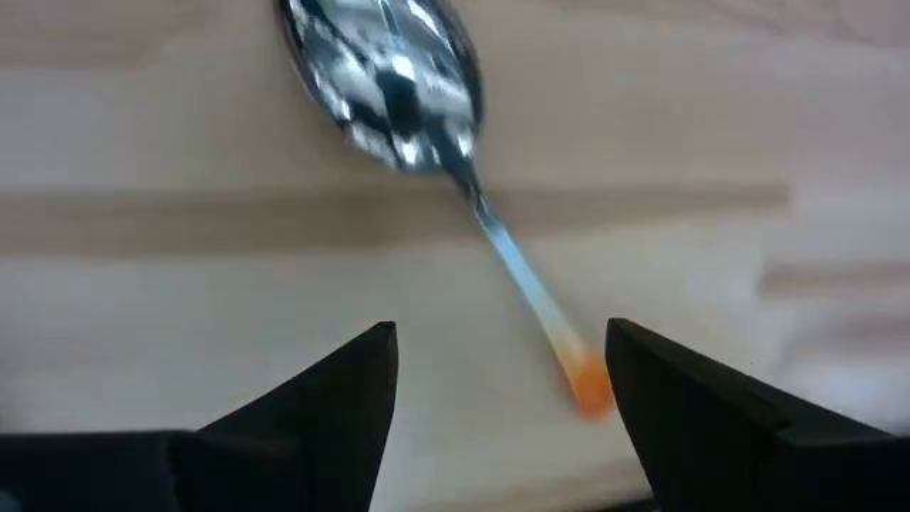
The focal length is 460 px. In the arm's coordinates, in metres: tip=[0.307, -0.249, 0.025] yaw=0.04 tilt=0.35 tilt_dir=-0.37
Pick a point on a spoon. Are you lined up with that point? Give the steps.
Spoon: pixel (384, 56)
Where the gripper would land: (452, 267)
Offset right in the picture ≈ -0.016 m
Offset up in the picture ≈ 0.061 m
Picture right, in the arm's axes = (cos(yaw), sin(yaw)) = (cos(0.04), sin(0.04)) = (0.999, 0.040)
Picture up, in the arm's axes = (-sin(yaw), cos(yaw)) = (-0.040, 0.999)
Move = offset right × picture right + offset up × picture up = -0.016 × (0.999, 0.040) + 0.061 × (-0.040, 0.999) = (-0.018, 0.060) m
Goal = tip + move = (0.307, -0.249) + (-0.018, 0.060) = (0.289, -0.189) m
Length of the move = √((-0.018)² + 0.060²) = 0.063 m
Lined up (within 0.02 m)? 0.063 ≥ 0.02, so no
